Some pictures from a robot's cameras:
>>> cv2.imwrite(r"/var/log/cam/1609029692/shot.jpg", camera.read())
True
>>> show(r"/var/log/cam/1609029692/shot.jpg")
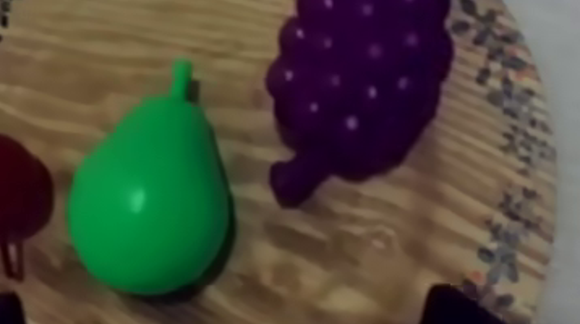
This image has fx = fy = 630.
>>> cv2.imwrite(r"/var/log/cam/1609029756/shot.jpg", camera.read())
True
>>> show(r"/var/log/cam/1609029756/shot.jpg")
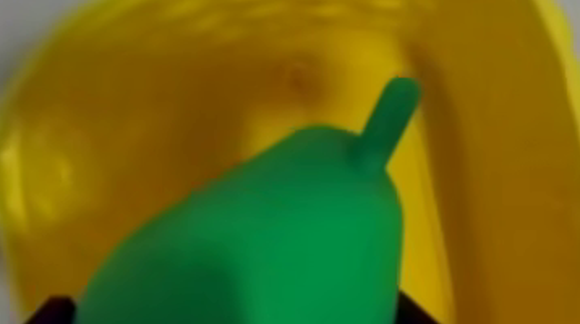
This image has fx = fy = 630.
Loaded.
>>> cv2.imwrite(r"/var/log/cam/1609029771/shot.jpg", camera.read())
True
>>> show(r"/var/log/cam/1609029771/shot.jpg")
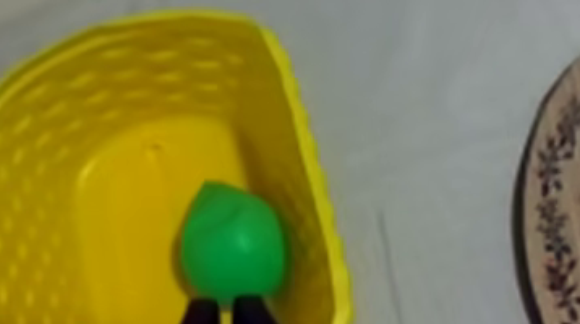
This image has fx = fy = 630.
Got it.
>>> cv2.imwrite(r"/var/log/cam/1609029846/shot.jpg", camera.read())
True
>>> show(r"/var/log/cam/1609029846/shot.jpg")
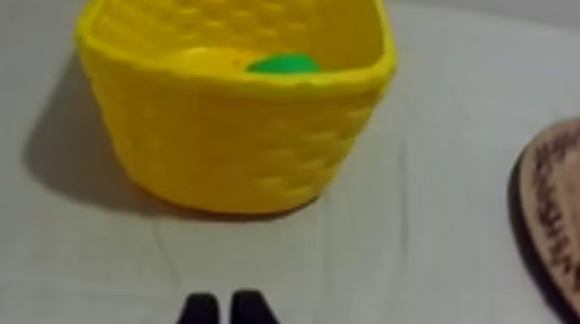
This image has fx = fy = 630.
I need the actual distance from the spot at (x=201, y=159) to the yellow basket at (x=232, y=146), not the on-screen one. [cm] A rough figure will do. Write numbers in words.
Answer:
Two centimetres.
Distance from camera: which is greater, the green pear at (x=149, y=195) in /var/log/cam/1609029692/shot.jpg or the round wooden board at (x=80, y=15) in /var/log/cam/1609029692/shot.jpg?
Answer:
The round wooden board.
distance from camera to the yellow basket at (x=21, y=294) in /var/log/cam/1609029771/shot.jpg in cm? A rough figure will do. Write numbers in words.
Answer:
Thirty-five centimetres.
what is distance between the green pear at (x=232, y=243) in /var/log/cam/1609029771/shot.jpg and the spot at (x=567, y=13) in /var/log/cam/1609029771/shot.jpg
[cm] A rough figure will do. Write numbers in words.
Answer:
Thirty-three centimetres.
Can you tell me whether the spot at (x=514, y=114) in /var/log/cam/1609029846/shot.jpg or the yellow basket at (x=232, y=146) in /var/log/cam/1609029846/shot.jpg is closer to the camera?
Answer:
The yellow basket at (x=232, y=146) in /var/log/cam/1609029846/shot.jpg.
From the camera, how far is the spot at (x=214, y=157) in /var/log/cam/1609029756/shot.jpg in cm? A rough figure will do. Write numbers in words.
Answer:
Thirty centimetres.
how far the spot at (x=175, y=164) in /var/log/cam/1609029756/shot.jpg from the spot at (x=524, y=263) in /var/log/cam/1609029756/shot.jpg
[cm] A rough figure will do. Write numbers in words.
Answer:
Seventeen centimetres.
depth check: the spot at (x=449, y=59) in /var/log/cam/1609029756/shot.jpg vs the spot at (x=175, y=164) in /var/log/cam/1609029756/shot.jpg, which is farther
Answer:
The spot at (x=175, y=164) in /var/log/cam/1609029756/shot.jpg.
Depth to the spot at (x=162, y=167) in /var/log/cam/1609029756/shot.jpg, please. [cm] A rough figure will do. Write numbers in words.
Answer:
Twenty-nine centimetres.
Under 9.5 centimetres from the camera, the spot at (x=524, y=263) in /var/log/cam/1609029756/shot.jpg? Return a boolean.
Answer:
False
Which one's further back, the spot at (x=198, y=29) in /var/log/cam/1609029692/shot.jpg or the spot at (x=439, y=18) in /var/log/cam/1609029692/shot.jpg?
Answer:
The spot at (x=198, y=29) in /var/log/cam/1609029692/shot.jpg.
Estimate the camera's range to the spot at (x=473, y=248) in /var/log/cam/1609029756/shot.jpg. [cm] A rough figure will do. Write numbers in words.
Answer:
Twenty-seven centimetres.
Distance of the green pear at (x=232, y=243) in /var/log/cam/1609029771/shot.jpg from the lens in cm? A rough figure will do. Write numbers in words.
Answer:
Thirty-six centimetres.
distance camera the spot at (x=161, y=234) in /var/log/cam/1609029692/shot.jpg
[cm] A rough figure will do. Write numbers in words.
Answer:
Twenty-three centimetres.
